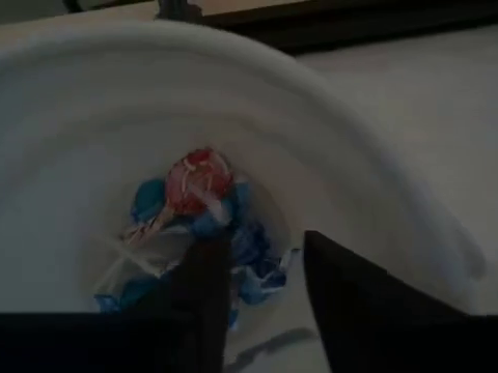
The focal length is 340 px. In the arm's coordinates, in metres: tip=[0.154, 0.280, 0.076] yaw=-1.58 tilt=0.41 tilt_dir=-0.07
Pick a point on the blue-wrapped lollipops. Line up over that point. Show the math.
Blue-wrapped lollipops: pixel (243, 252)
Going straight down, the gripper lands at: (257, 234)
Offset right in the picture ~ -0.007 m
Offset up in the picture ~ -0.008 m
Picture right, in the arm's axes = (cos(yaw), sin(yaw)) = (cos(-1.58), sin(-1.58)) = (-0.009, -1.000)
Picture up, in the arm's axes = (-sin(yaw), cos(yaw)) = (1.000, -0.009)
Move = offset right * picture right + offset up * picture up = -0.007 * (-0.009, -1.000) + (-0.008) * (1.000, -0.009) = (-0.008, 0.007) m
Target = tip + move = (0.154, 0.280) + (-0.008, 0.007) = (0.146, 0.287) m
Distance to move = sqrt((-0.008)**2 + 0.007**2) = 0.011 m
Lined up already (within 0.02 m)? 0.011 < 0.02, so yes
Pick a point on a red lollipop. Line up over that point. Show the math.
Red lollipop: pixel (198, 180)
Going straight down, the gripper lands at: (257, 234)
Offset right in the picture ~ -0.028 m
Offset up in the picture ~ 0.027 m
Picture right, in the arm's axes = (cos(yaw), sin(yaw)) = (cos(-1.58), sin(-1.58)) = (-0.009, -1.000)
Picture up, in the arm's axes = (-sin(yaw), cos(yaw)) = (1.000, -0.009)
Move = offset right * picture right + offset up * picture up = -0.028 * (-0.009, -1.000) + 0.027 * (1.000, -0.009) = (0.027, 0.028) m
Target = tip + move = (0.154, 0.280) + (0.027, 0.028) = (0.181, 0.308) m
Distance to move = sqrt(0.027**2 + 0.028**2) = 0.039 m
Lined up already (within 0.02 m)? 0.039 >= 0.02, so no
